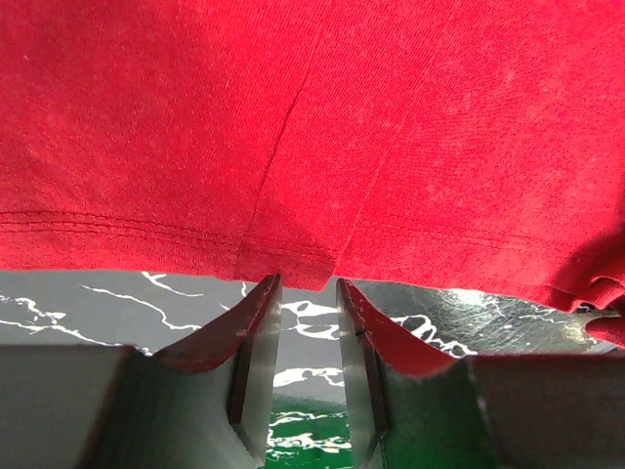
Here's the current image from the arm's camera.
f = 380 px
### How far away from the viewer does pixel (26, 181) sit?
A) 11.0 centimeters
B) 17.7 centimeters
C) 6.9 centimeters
A) 11.0 centimeters

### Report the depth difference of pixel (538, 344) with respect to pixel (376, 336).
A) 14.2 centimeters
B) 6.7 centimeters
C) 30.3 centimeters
A) 14.2 centimeters

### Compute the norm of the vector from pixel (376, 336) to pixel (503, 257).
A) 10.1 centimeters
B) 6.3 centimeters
A) 10.1 centimeters

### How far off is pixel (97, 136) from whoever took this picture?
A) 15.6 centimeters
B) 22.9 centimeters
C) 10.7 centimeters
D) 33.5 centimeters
C) 10.7 centimeters

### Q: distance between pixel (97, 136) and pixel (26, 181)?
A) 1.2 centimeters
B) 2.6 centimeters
B) 2.6 centimeters

